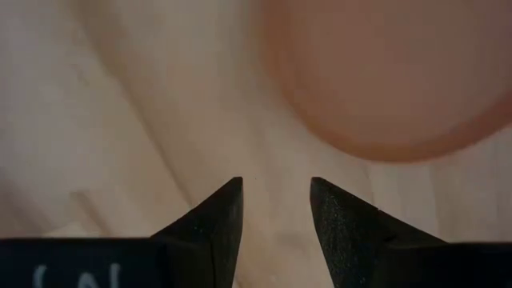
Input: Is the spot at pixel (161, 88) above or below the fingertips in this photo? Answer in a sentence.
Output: The spot at pixel (161, 88) appears above the fingertips in the photo.
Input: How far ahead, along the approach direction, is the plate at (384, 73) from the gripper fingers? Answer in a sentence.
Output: The approach depth from the fingertips to the plate at (384, 73) is about 75 mm.
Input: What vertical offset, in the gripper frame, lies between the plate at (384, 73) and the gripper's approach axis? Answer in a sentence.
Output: The up/down move of the end effector in its own frame that lines it up with the plate at (384, 73) is 43 mm up.
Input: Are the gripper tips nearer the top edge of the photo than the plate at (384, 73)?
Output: No.
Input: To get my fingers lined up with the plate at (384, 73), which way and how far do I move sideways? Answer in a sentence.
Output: The left/right gap between the gripper fingers and the plate at (384, 73) measures 71 mm right.
